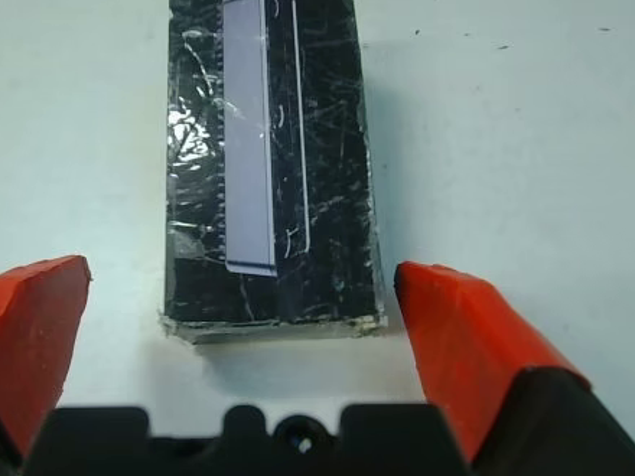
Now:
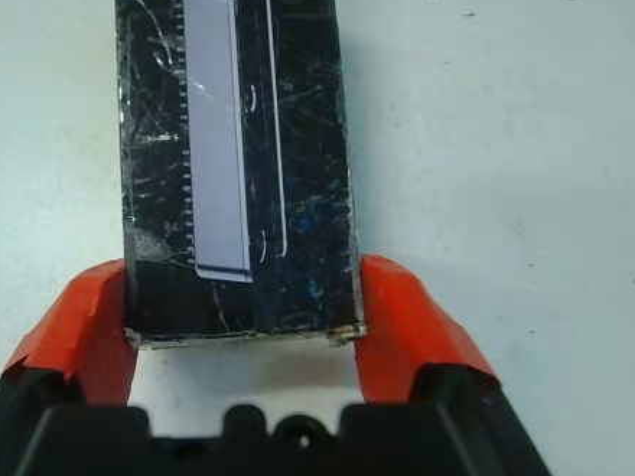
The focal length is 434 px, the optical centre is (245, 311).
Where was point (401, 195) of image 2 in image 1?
[428, 198]
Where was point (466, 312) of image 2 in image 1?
hidden
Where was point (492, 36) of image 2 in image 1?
[523, 65]
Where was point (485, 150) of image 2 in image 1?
[513, 160]
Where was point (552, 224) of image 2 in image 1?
[582, 225]
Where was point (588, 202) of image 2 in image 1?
[622, 206]
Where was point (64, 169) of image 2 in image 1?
[138, 179]
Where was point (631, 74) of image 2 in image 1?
out of view
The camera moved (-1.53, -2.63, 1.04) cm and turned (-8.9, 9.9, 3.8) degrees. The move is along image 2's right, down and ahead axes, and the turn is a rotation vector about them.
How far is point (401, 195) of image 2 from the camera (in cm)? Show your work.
Match in image 1: (428, 198)
Lens distortion: small
With the camera's turn undone = (428, 198) rotated by (8.9, -9.9, -3.8) degrees = (342, 121)
Shift in y = 121 - 195 = -74 px
Pixels from centre = 121 - 311 = -190 px
Depth = (focal length * move down - pixels from centre * move ahead) / shift = (434 * (-2.63) - (-190) * 1.04) / (-74) = (-1141.42 - (-197.6)) / (-74) = -943.82 / (-74) = 12.8 cm
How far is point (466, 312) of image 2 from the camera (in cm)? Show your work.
Match in image 1: hidden, so can't triangulate
Depth by eye ~ 12.2 cm
